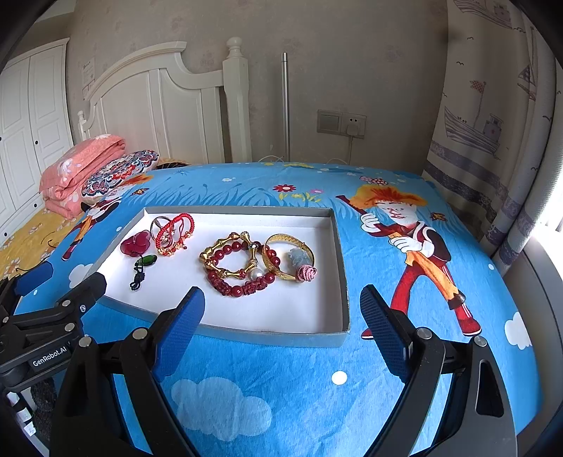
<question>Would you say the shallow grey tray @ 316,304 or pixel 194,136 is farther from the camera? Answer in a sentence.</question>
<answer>Out of the shallow grey tray @ 316,304 and pixel 194,136, the one further from the camera is pixel 194,136.</answer>
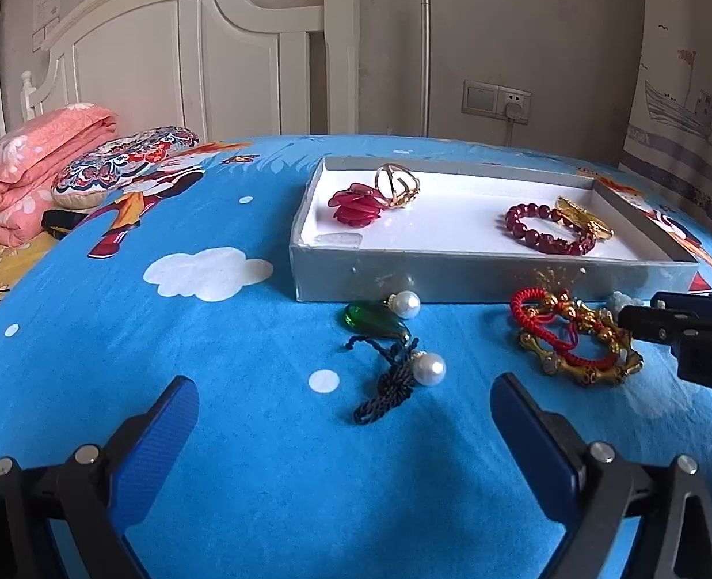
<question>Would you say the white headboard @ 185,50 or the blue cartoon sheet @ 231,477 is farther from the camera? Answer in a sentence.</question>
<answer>Out of the white headboard @ 185,50 and the blue cartoon sheet @ 231,477, the one further from the camera is the white headboard.</answer>
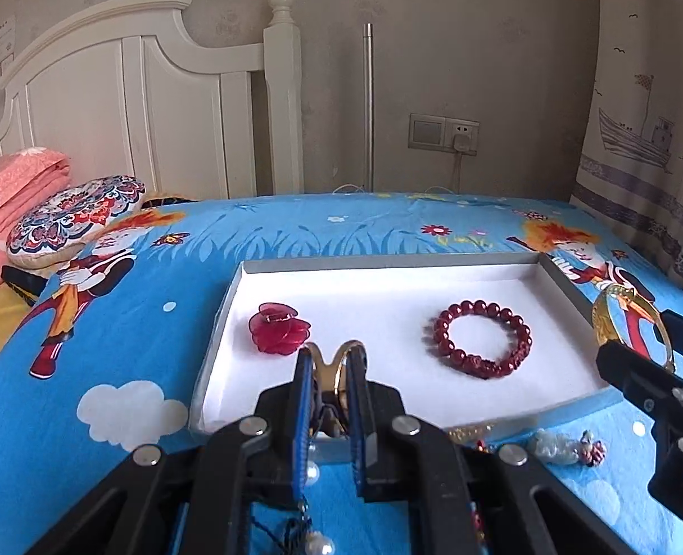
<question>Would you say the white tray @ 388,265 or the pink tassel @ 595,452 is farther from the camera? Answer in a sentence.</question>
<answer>Out of the white tray @ 388,265 and the pink tassel @ 595,452, the one further from the camera is the white tray.</answer>
